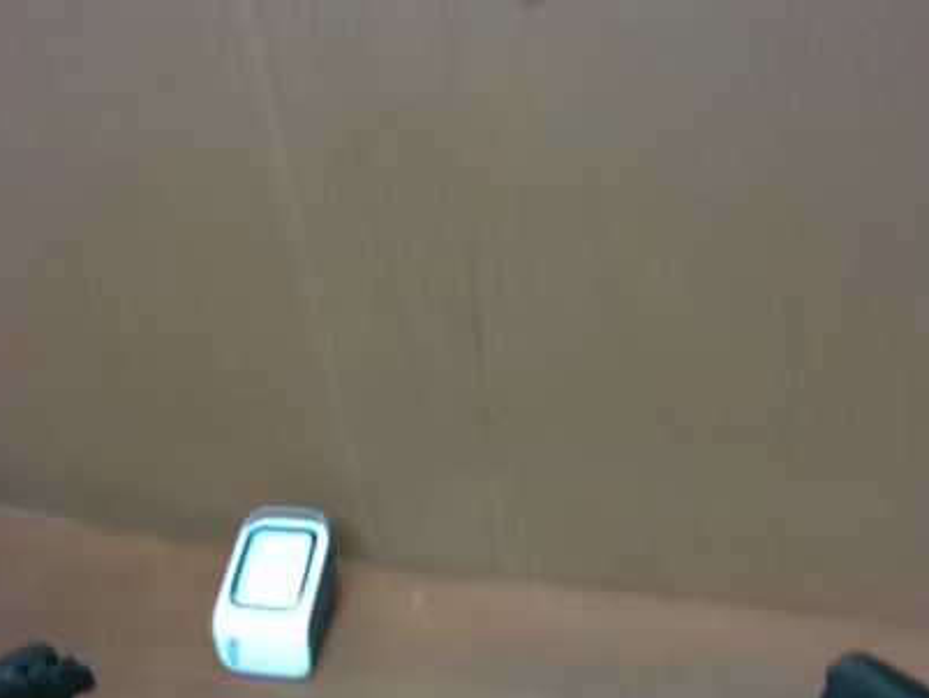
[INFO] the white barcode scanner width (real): 10 cm
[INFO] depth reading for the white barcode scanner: 67 cm
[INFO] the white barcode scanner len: 15 cm
